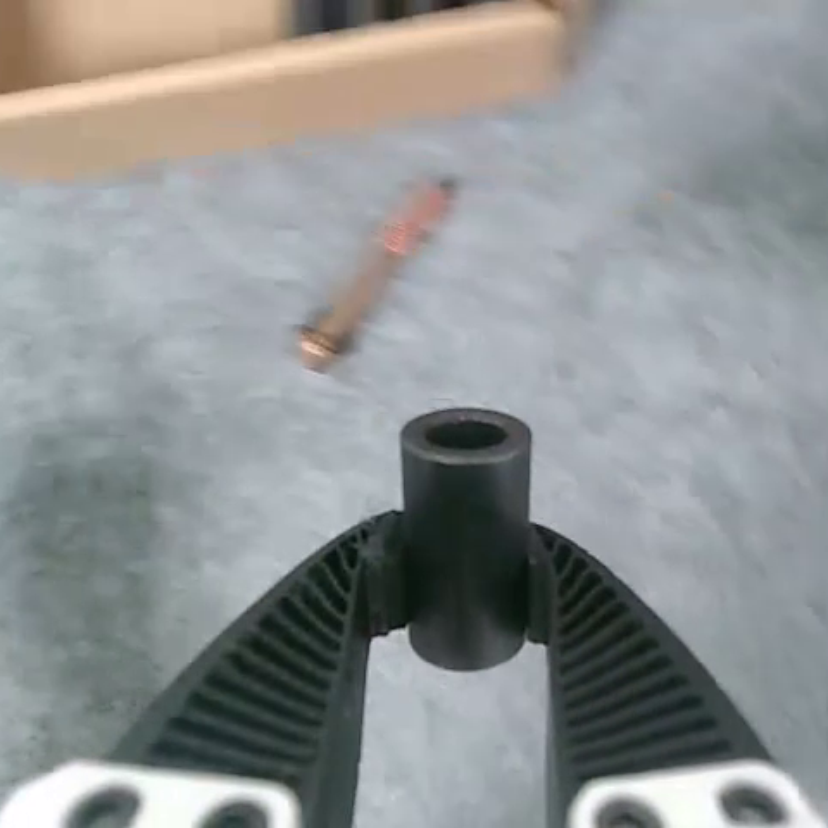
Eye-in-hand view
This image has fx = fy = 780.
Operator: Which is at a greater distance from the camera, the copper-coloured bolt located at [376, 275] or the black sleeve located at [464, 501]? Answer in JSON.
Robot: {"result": "copper-coloured bolt"}
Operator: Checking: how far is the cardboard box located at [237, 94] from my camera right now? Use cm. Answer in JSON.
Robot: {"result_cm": 21.1}
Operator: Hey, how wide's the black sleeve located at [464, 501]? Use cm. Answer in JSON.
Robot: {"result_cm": 2.0}
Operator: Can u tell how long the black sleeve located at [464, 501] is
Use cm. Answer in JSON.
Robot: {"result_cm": 4.2}
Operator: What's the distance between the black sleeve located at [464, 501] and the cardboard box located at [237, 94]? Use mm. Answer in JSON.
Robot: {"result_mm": 155}
